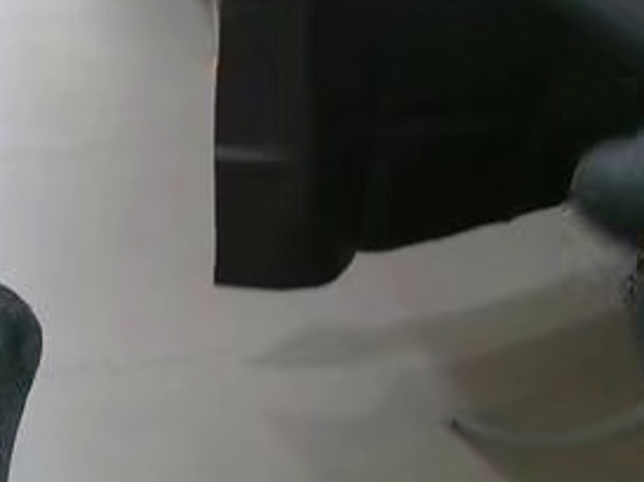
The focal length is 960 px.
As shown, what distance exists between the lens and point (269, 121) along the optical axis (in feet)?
3.111

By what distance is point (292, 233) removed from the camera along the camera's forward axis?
3.393ft

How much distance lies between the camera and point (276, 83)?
36.38 inches

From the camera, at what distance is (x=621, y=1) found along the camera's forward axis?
52.3 centimetres

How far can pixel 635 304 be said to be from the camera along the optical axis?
0.340ft

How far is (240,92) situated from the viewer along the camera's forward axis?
93.8 centimetres

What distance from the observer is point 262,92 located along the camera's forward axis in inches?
36.73

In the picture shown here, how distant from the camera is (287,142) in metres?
0.960

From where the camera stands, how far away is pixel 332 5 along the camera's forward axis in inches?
34.80
